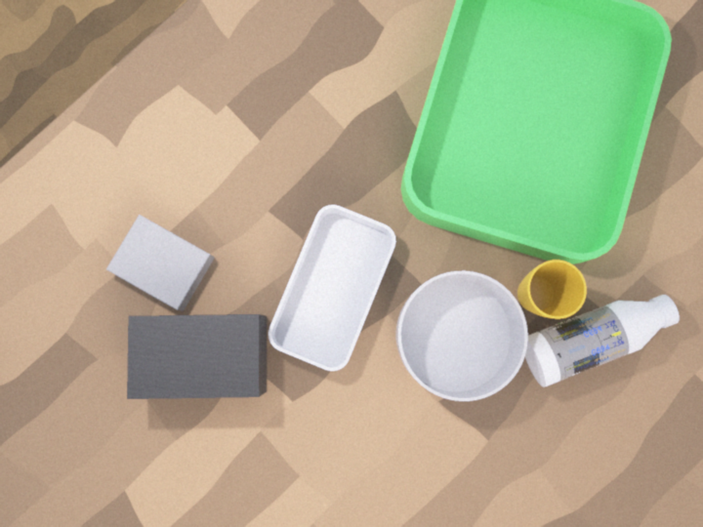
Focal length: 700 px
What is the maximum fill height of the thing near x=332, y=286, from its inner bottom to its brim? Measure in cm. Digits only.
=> 3
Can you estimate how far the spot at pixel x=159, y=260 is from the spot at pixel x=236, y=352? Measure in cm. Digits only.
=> 13
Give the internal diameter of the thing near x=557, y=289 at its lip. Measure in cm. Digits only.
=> 5
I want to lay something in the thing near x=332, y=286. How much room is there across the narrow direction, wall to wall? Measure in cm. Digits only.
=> 8
